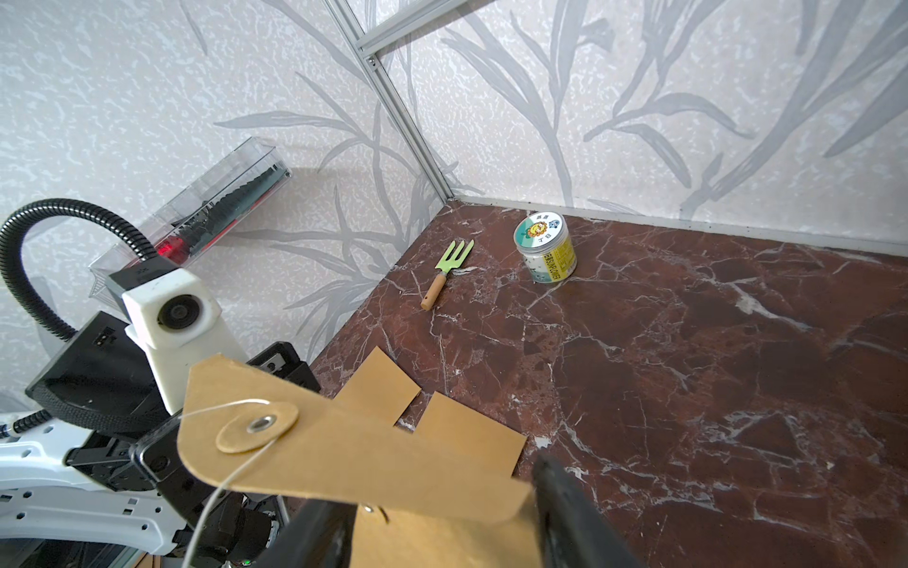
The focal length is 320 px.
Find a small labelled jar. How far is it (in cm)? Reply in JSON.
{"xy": [540, 233], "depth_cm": 51.2}
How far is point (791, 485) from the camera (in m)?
0.286
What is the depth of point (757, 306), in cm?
38.1
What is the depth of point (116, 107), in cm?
52.3
